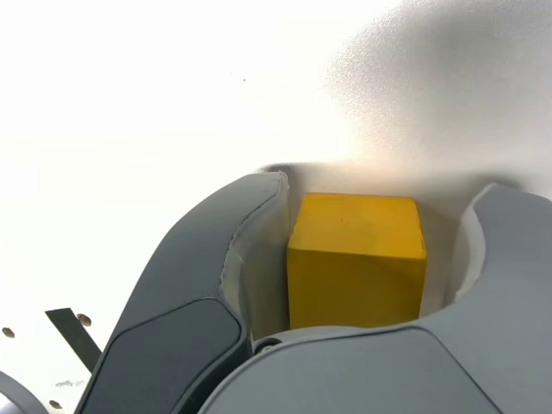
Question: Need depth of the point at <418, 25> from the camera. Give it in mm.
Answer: 115

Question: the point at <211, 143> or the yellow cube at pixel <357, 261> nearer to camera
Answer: yellow cube at pixel <357, 261>

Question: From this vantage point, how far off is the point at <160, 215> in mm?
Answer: 170

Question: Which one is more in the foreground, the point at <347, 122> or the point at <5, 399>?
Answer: point at <347, 122>

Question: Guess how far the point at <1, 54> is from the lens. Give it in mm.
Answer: 151

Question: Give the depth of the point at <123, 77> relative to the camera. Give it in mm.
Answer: 144

